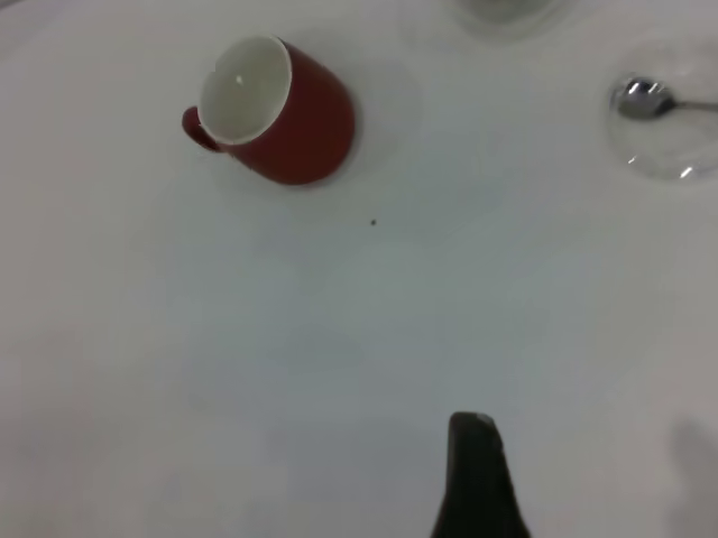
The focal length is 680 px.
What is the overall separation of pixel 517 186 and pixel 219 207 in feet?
0.810

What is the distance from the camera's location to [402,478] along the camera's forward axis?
448 mm

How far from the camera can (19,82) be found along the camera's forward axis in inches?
28.63

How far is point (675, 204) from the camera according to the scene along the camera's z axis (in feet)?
1.332

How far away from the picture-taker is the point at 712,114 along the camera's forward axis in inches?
16.04

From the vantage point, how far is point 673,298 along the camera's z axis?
0.395 metres

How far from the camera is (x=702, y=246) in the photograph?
0.395 meters

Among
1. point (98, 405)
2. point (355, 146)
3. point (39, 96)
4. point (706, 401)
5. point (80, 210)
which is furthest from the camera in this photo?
point (39, 96)

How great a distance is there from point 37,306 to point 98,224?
3.89 inches

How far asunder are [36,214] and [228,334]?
271mm

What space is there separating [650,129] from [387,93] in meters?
0.187

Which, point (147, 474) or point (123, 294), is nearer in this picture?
point (147, 474)

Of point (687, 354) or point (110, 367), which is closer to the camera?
point (687, 354)

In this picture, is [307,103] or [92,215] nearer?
[307,103]

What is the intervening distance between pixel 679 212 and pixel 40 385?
53.9cm

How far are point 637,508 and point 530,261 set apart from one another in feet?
0.511

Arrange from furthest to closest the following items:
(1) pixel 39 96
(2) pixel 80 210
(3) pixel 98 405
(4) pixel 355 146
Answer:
(1) pixel 39 96
(2) pixel 80 210
(3) pixel 98 405
(4) pixel 355 146

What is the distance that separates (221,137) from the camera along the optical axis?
0.464 meters

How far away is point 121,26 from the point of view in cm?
67.0

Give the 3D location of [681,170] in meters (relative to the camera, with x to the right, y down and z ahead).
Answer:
(0.195, -0.062, 0.409)

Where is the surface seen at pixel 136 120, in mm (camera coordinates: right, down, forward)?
(-200, -143, 632)

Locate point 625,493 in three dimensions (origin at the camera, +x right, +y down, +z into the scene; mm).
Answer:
(153, 123, 387)

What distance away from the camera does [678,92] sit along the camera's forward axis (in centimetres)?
41.9
